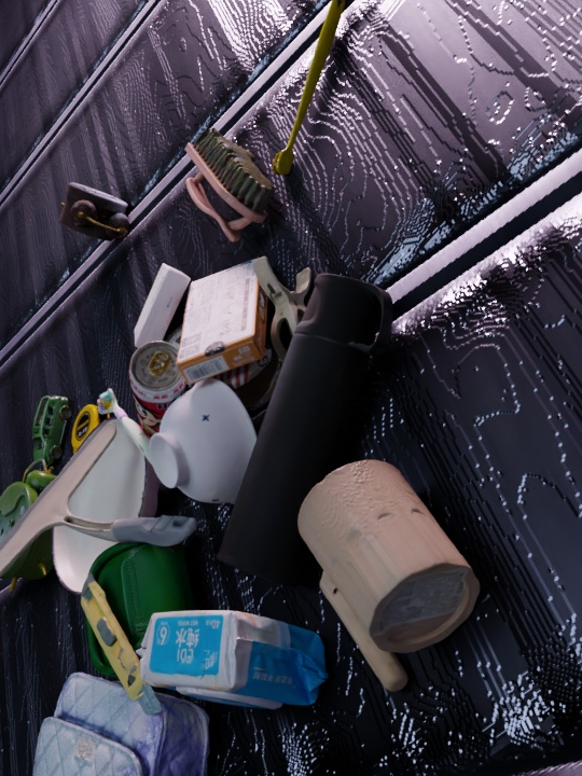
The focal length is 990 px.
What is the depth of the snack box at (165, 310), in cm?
104.2
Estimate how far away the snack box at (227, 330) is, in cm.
90.6
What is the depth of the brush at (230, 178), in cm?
101.9
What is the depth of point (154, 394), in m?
0.916
